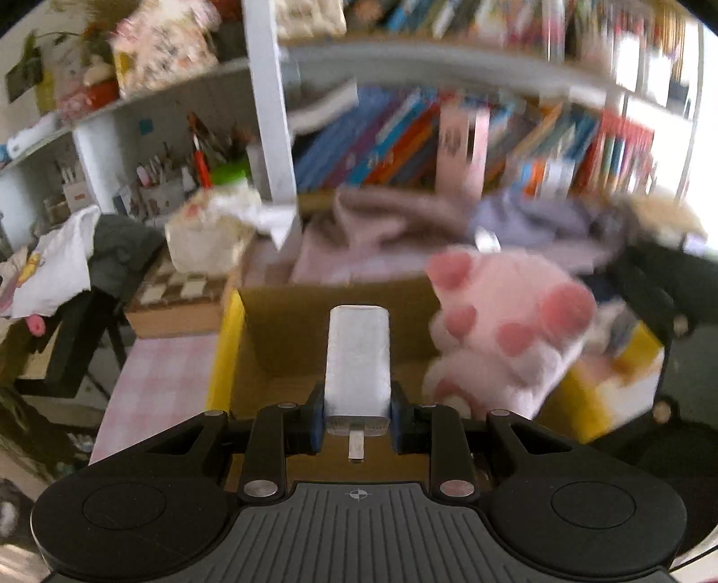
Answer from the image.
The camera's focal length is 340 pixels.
**Find the depth of point x=204, y=310.**
36.4 centimeters

**How far back from the lens is point x=553, y=235?**
50.9 centimeters

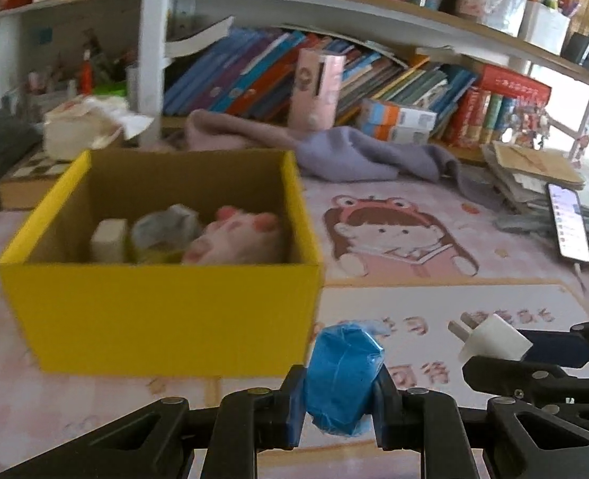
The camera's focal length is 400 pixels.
**Find the depth of point x=568, y=299.**
46.3 centimeters

**How far back from the lens is point x=198, y=377?**
30.6 centimeters

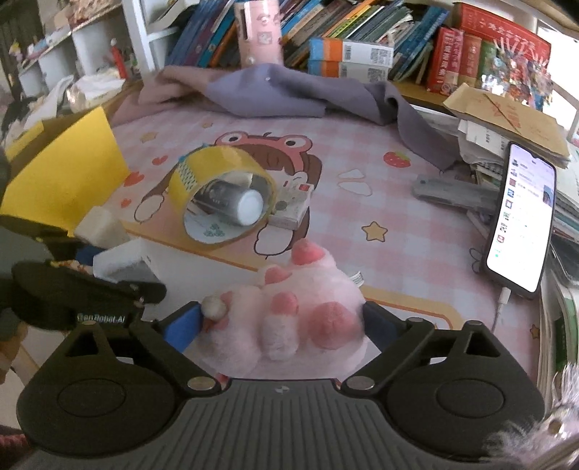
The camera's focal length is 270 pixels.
**Find the depth of point x=305, y=28.**
41.3 centimeters

**How far back from the lens is point x=84, y=178?**
26.6 centimeters

